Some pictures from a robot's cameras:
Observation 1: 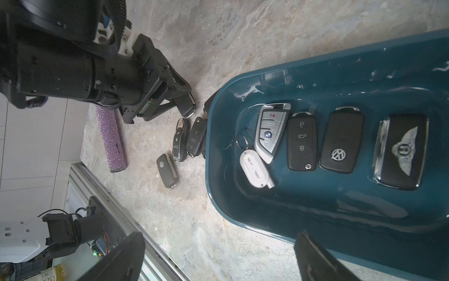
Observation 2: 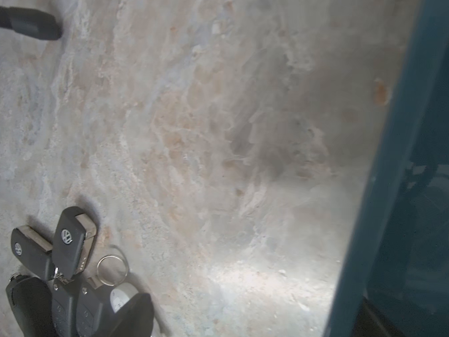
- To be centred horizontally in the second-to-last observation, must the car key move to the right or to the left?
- left
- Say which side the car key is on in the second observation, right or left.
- left
